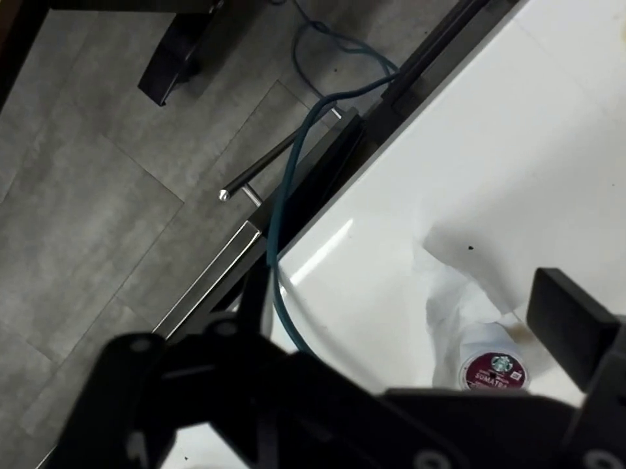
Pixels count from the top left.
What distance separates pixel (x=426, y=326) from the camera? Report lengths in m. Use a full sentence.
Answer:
The estimated depth of pixel (x=426, y=326) from the camera is 0.347 m.
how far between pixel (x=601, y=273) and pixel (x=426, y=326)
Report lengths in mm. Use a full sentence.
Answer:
Measured in 3D, the distance from pixel (x=601, y=273) to pixel (x=426, y=326) is 131 mm.
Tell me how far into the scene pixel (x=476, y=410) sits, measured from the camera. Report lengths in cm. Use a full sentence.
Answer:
Pixel (x=476, y=410) has a depth from the camera of 9.2 cm.
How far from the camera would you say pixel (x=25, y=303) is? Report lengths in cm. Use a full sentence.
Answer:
Pixel (x=25, y=303) sits 175.5 cm from the camera.
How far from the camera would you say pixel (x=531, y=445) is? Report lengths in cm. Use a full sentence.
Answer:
The distance between the lens and pixel (x=531, y=445) is 8.3 cm.
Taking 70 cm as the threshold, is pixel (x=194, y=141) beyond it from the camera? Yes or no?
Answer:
yes
